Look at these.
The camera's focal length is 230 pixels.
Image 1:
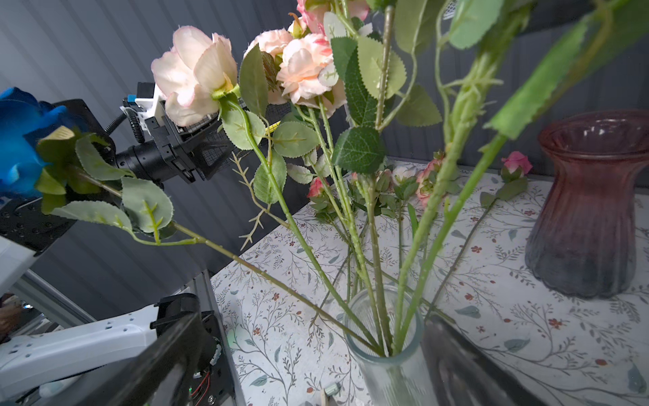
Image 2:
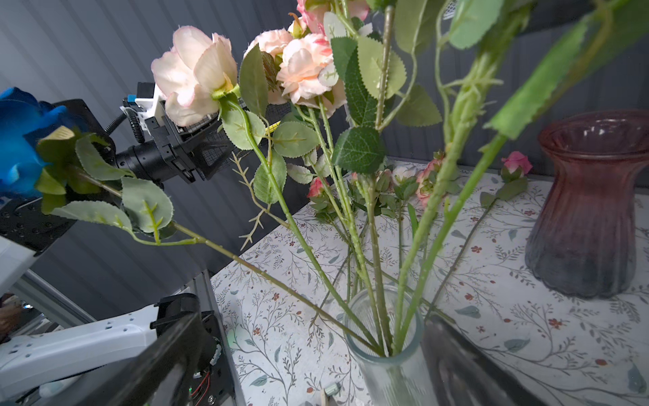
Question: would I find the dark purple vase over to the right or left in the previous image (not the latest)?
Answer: right

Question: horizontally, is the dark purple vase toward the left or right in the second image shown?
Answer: right

